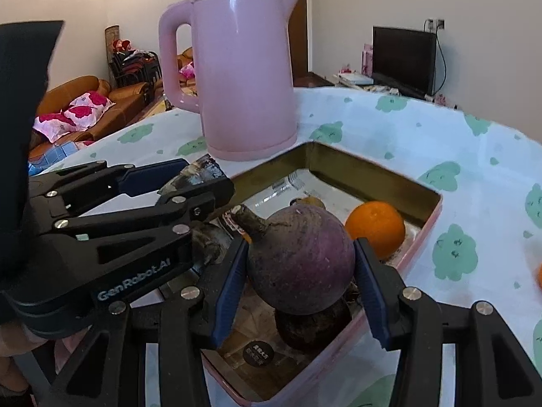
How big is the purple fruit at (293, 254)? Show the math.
Physical size ≈ 4.5 cm
Edge pixels: (247, 267), (351, 239)
Size in pixels = √((351 − 247)² + (267 − 239)²) = 108 px
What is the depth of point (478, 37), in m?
1.063
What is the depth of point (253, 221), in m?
0.098
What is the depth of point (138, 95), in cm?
254.5
